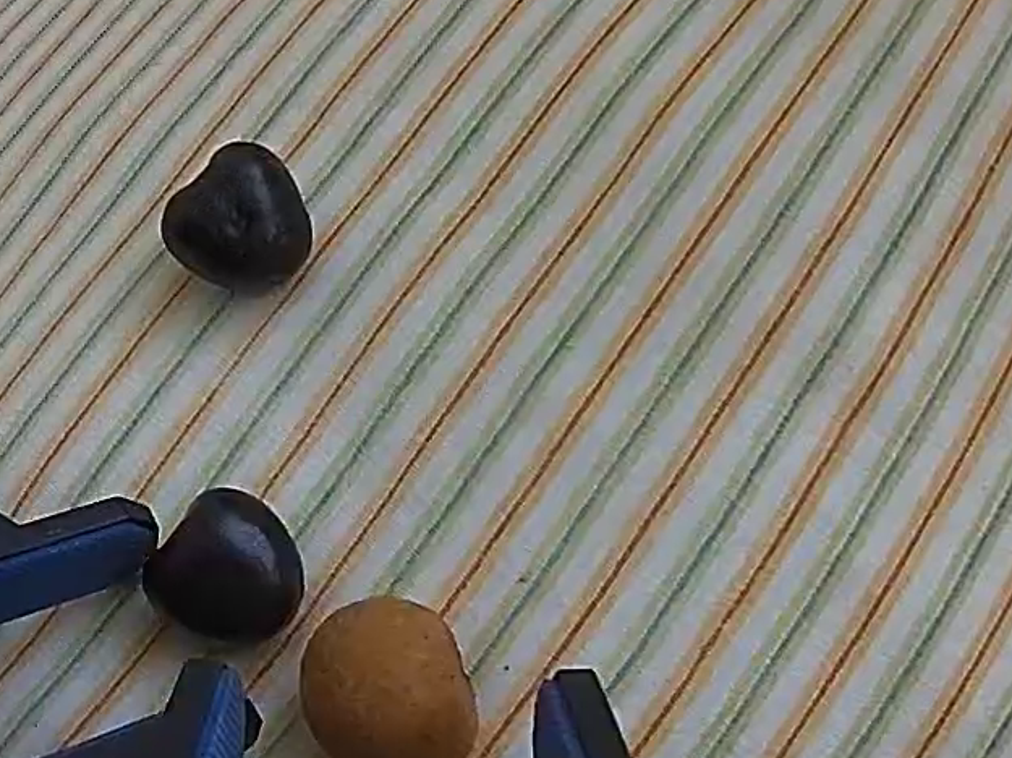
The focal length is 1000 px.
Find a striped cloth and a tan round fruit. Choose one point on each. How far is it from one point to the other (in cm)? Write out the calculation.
Striped cloth: at (805, 313), depth ~ 14.9 cm
Tan round fruit: at (382, 679), depth ~ 13.1 cm
Offset in the image plane ~ 8.6 cm
Depth offset = 14.9 - 13.1 = 1.8 cm
Distance = sqrt(offset in the image plane**2 + depth offset**2) = sqrt(8.6**2 + 1.8**2) = 8.8 cm
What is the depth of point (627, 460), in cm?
15.0
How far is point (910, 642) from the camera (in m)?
0.131
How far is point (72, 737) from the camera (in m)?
0.158
